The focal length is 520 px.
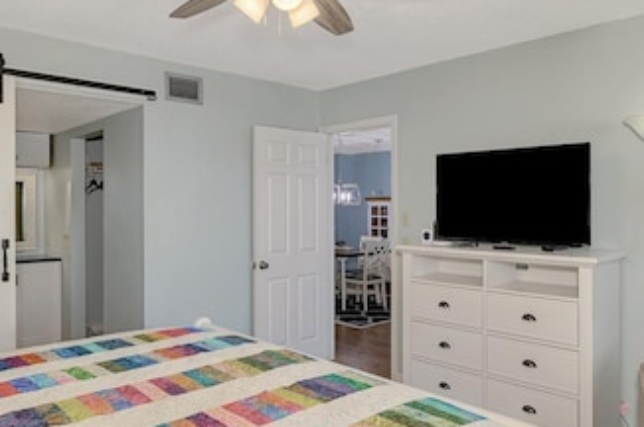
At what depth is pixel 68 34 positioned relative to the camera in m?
3.22

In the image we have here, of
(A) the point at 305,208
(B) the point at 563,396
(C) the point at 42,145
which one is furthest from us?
(C) the point at 42,145

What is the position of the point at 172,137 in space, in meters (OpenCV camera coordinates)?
(-1.10, -0.57, 3.81)

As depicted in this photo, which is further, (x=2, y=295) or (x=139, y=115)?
(x=139, y=115)

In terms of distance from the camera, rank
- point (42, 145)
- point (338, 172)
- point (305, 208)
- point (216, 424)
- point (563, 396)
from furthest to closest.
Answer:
point (338, 172), point (42, 145), point (305, 208), point (563, 396), point (216, 424)

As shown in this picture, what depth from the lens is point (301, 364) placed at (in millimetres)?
1988

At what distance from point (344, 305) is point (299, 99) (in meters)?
3.52

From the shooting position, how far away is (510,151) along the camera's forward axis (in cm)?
324

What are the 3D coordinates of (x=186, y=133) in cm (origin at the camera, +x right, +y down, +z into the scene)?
(-102, -61, 389)

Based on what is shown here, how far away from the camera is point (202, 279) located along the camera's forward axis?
13.0 ft

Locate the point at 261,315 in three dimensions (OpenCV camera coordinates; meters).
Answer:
(-0.49, 0.82, 4.23)

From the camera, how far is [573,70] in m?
3.18

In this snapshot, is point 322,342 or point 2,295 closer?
point 2,295

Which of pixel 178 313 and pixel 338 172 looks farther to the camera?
pixel 338 172

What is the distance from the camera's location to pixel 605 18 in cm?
298

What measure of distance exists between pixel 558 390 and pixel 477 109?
1888 millimetres

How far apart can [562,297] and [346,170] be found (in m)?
7.70

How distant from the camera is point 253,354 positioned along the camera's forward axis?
2107 mm

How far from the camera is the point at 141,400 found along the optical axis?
5.37 ft

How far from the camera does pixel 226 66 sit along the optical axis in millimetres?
3940

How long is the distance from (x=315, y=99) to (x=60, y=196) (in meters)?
2.86

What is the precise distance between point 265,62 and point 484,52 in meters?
1.57

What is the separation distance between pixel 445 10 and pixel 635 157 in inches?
53.1
